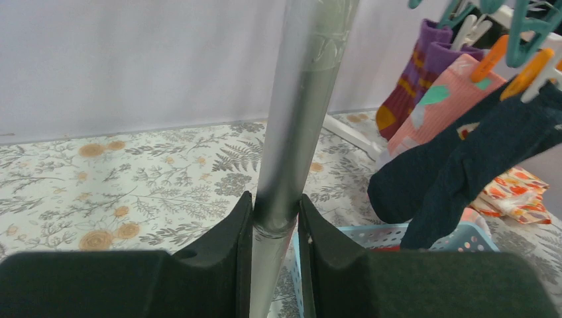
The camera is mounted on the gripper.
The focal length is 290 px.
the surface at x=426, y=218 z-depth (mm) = 291
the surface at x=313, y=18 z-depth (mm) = 84
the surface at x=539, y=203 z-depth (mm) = 589
